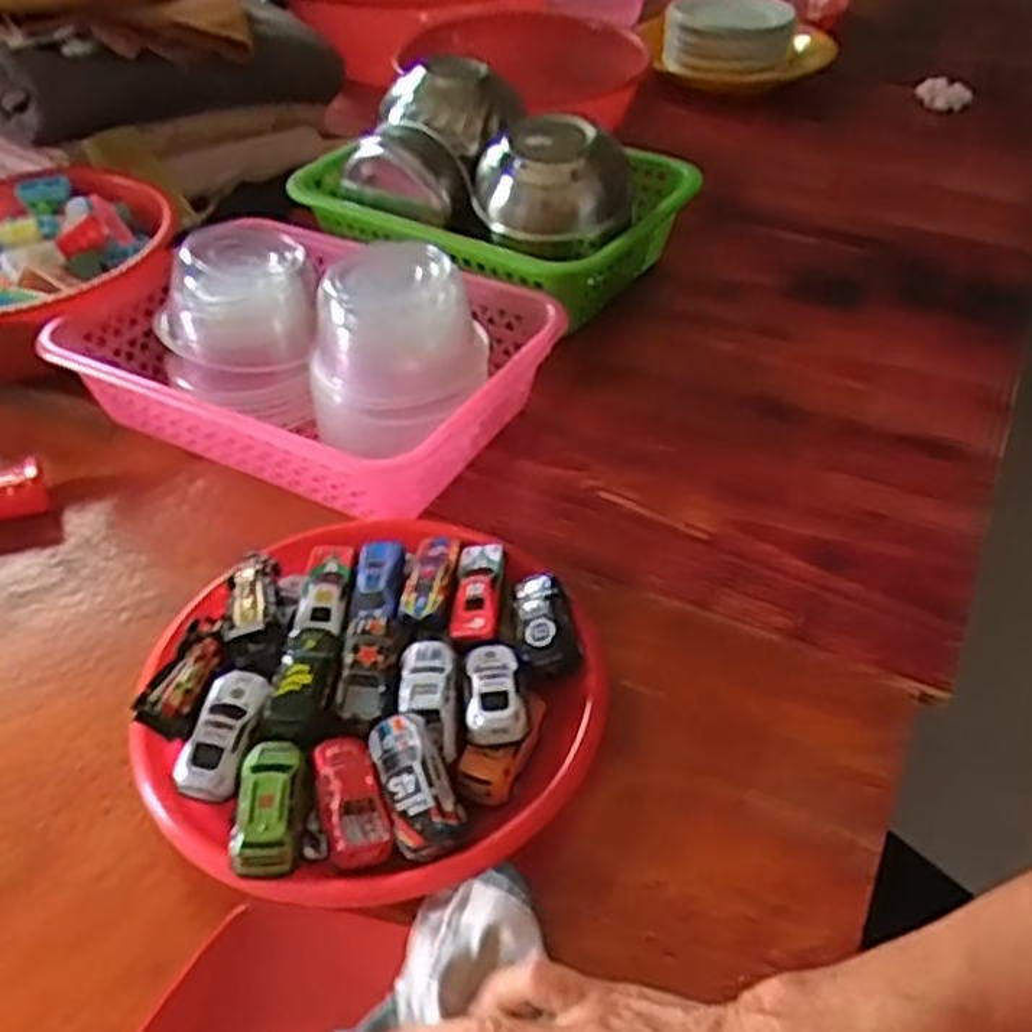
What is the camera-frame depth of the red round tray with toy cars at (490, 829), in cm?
47.9
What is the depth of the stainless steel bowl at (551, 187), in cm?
72.7
